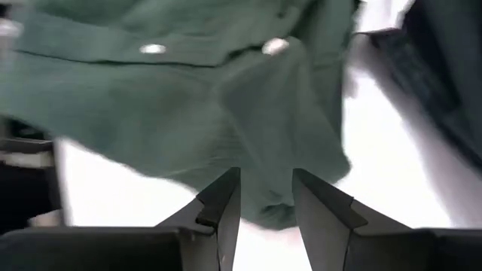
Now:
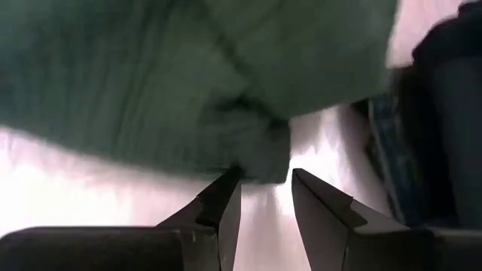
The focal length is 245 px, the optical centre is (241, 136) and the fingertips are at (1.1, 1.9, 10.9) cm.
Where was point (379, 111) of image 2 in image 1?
[391, 44]
